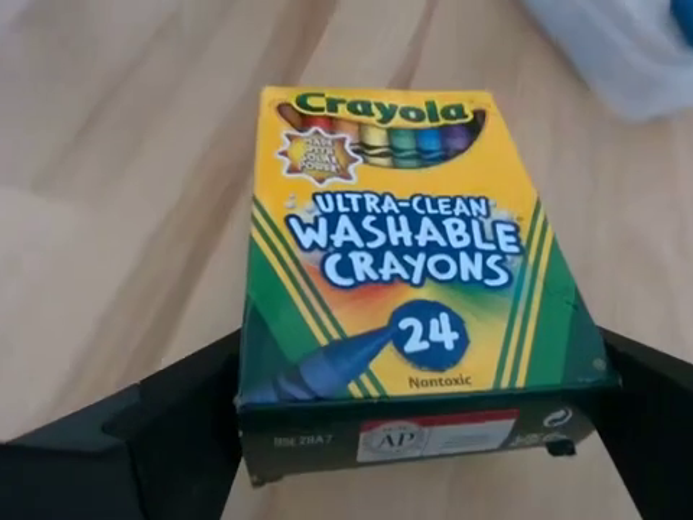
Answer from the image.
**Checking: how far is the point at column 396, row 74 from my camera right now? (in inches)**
Estimated at 8.1 in.

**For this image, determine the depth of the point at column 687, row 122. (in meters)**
I'd estimate 0.195 m.

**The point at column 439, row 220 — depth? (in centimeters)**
The point at column 439, row 220 sits about 10.2 cm away.

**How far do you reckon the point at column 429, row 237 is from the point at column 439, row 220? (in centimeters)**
My estimate is 0.6 cm.

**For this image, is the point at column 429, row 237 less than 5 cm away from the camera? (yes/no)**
No.

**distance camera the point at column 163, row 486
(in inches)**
Roughly 2.7 in.

